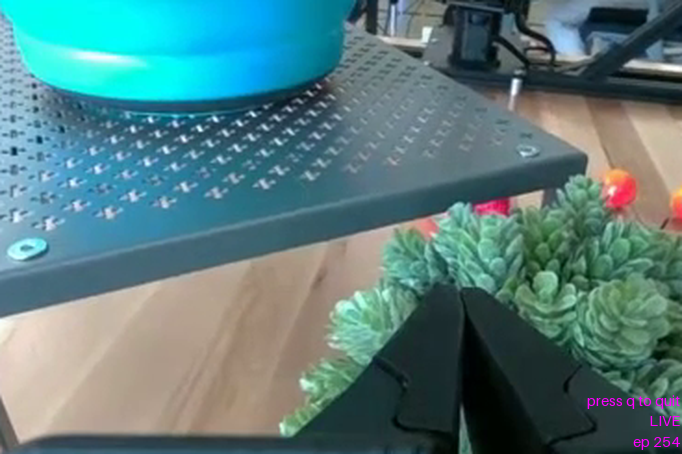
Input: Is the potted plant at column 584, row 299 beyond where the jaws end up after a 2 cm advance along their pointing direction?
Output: Yes.
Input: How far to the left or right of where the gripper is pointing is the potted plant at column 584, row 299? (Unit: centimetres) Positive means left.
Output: -4.0
